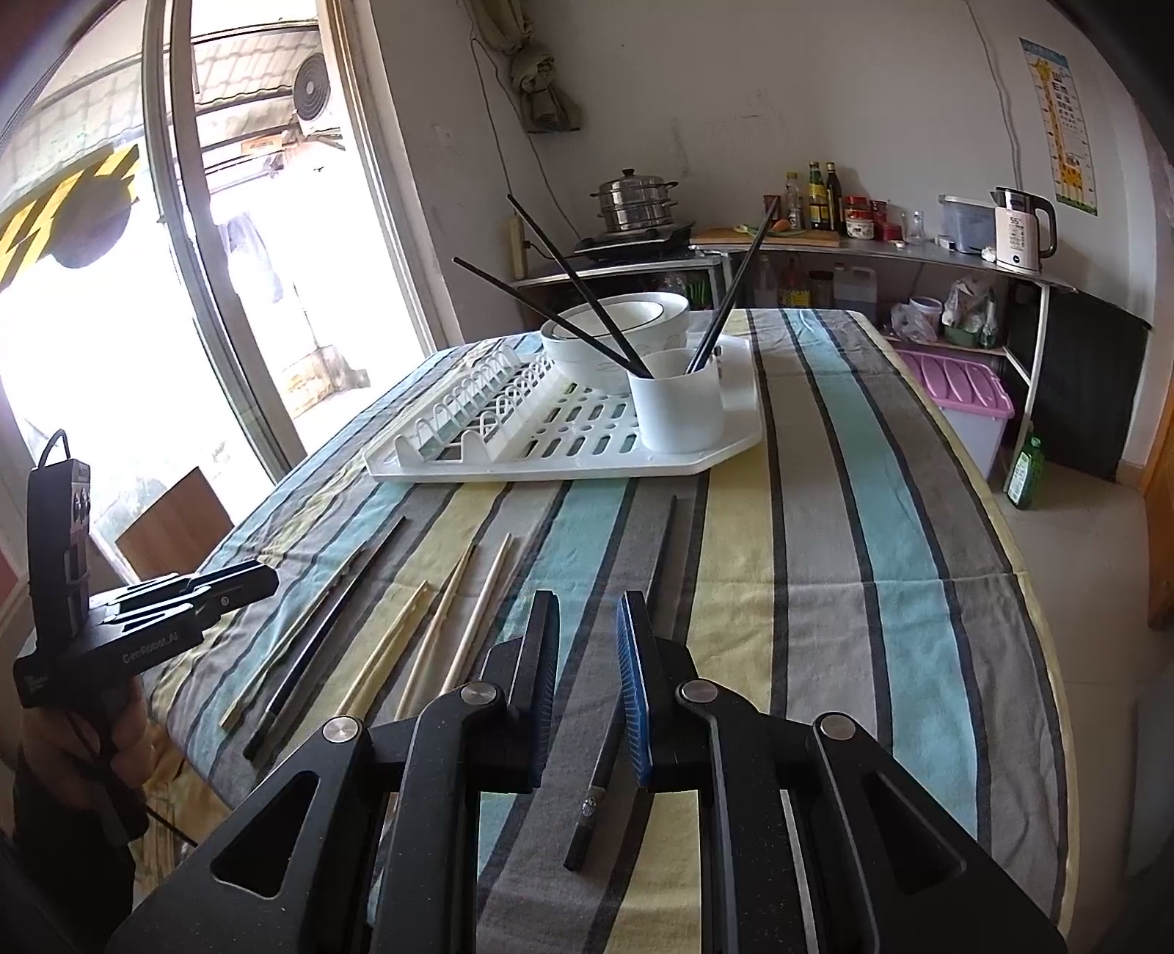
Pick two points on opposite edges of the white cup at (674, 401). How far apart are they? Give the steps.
Actual size ≈ 6.4 cm
Edges: (635, 408), (721, 394)
Size in the image = sqrt((721 - 635)^2 + (408 - 394)^2) = 87 px
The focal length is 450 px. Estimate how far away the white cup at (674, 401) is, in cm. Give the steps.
Distance from the camera = focal length * actual size / size in the image = 450 * 6.4 / 87 = 33.1 cm
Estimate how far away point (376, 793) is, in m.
0.06
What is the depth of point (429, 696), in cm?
21.7
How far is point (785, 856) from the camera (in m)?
0.04
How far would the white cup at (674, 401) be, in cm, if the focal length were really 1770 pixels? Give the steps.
Distance from the camera = focal length * actual size / size in the image = 1770 * 6.4 / 87 = 130.2 cm
